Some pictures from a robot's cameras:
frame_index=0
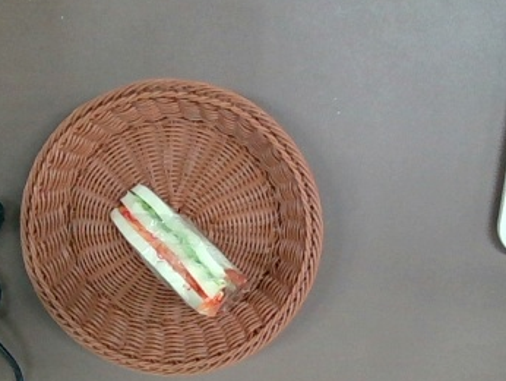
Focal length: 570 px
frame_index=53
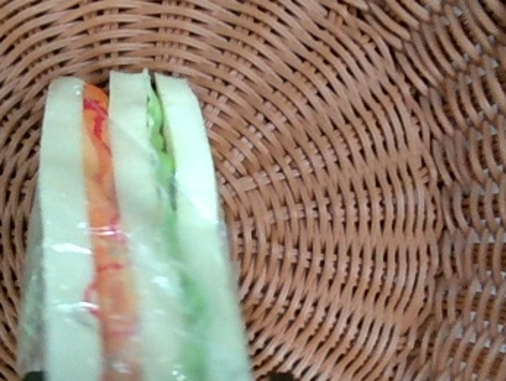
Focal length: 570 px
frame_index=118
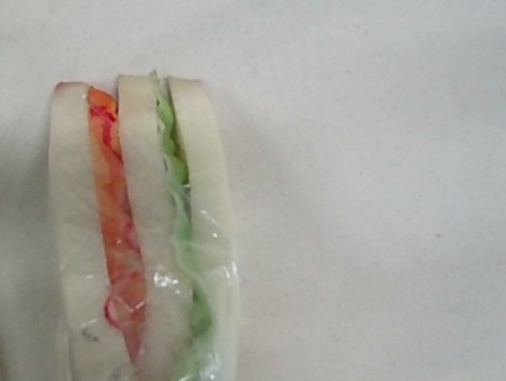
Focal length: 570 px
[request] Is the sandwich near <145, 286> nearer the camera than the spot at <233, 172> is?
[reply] yep
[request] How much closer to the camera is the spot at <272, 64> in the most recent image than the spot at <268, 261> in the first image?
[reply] 0.405 m
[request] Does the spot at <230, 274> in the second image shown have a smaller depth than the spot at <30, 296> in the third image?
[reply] yep
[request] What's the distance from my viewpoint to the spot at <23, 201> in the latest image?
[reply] about 0.189 m
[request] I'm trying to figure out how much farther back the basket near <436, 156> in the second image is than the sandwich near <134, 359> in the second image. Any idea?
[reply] about 0.089 m
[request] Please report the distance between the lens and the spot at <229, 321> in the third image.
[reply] about 0.139 m
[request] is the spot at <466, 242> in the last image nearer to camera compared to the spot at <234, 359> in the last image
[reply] nope
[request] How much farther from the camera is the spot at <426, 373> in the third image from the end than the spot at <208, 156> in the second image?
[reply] 0.484 m
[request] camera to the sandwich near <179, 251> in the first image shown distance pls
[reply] about 0.506 m
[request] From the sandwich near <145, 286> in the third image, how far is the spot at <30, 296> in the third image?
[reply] about 0.081 m
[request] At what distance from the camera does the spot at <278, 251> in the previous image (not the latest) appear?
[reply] about 0.212 m
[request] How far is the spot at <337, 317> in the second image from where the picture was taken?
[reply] about 0.217 m
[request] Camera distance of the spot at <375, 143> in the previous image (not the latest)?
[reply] about 0.213 m
